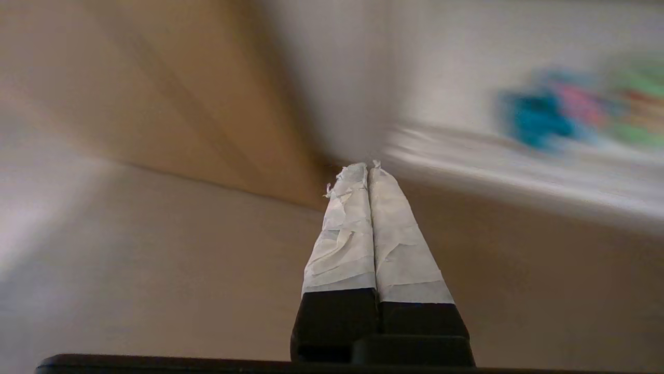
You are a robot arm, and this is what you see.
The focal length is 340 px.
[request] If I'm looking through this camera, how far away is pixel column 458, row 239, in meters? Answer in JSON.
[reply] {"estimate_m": 0.692}
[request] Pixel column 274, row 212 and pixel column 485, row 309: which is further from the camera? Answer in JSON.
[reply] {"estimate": "pixel column 274, row 212"}
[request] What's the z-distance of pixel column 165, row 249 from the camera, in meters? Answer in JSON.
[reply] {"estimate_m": 0.794}
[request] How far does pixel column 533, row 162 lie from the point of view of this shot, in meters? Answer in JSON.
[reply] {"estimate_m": 0.663}
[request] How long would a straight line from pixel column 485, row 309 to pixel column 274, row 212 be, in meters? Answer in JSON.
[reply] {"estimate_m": 0.487}
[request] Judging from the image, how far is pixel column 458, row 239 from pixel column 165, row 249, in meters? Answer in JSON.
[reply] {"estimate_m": 0.665}
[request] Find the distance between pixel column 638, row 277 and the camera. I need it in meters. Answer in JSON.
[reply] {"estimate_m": 0.607}
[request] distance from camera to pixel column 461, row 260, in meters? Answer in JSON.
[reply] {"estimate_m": 0.673}
